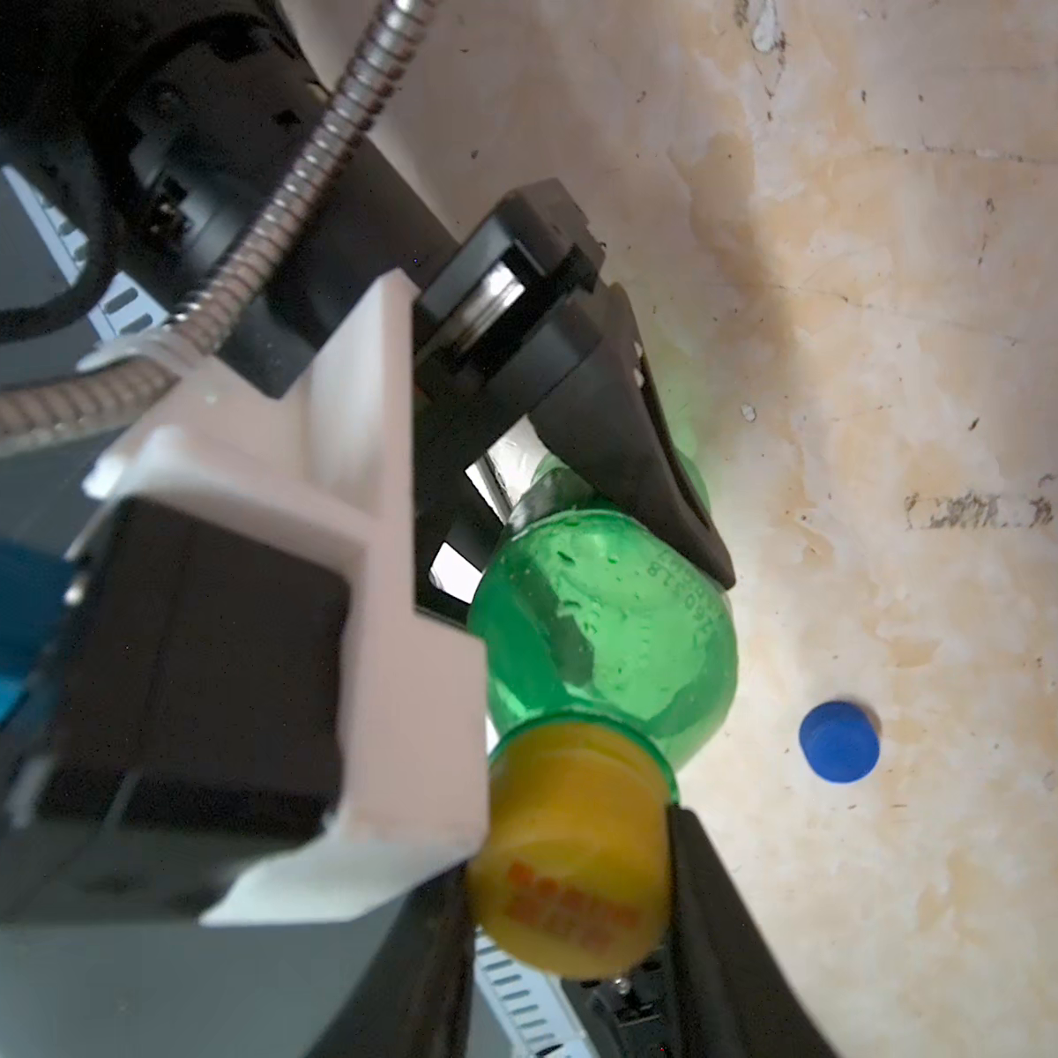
Operator: To push the blue cap at column 840, row 742 toward the yellow cap at column 571, row 879, which side of the blue cap at column 840, row 742 does my hand go on, left or right, from the camera's view?
Robot: right
Operator: Which direction, left or right, should a viewer glance to move from the yellow cap at column 571, row 879 over to the blue cap at column 840, row 742 in this picture?
Robot: right
Operator: Pulled directly away from the camera, would the blue cap at column 840, row 742 lead the way ahead of the yellow cap at column 571, row 879?
Robot: yes
